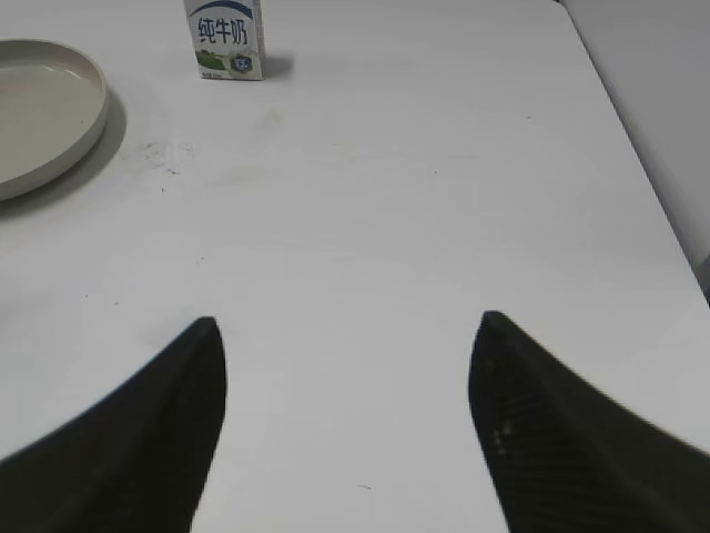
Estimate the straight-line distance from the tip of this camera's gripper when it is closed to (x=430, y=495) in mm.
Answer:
225

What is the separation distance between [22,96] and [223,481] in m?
0.429

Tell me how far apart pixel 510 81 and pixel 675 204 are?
0.191m

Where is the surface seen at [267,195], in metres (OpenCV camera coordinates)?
(-0.075, -0.042, 0.455)

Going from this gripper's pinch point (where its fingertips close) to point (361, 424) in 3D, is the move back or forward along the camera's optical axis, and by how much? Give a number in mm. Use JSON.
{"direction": "forward", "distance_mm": 215}

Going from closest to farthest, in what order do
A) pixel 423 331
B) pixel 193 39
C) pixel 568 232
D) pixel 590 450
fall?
pixel 590 450 < pixel 423 331 < pixel 568 232 < pixel 193 39

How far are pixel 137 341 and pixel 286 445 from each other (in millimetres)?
132

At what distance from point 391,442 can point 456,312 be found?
0.100 metres

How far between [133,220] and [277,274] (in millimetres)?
136

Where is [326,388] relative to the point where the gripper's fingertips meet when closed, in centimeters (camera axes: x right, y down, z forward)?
(-1.9, 6.6, 23.1)

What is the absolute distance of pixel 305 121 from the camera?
51.1 cm

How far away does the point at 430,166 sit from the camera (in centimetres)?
46.8

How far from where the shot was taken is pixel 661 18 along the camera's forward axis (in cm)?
45.0

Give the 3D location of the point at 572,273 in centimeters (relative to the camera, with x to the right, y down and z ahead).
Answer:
(15.4, 2.0, 39.1)

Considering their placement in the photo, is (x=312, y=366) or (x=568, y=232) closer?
(x=312, y=366)

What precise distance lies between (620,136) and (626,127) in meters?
0.032

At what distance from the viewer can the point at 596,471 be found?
0.238 ft

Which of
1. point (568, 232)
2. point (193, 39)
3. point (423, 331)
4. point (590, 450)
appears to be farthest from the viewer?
point (193, 39)

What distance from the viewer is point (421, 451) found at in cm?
32.4

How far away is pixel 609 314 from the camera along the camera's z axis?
37.0 centimetres

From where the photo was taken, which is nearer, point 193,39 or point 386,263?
point 386,263

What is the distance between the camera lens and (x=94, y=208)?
0.456 meters

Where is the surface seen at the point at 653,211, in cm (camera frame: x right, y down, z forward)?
(23.0, -2.7, 42.5)

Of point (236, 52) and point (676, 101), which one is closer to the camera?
point (676, 101)

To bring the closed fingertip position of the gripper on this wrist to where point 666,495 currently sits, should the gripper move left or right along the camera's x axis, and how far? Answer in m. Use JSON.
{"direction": "right", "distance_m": 0.036}

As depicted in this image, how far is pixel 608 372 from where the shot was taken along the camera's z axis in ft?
1.129

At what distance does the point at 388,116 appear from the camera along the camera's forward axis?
510 millimetres
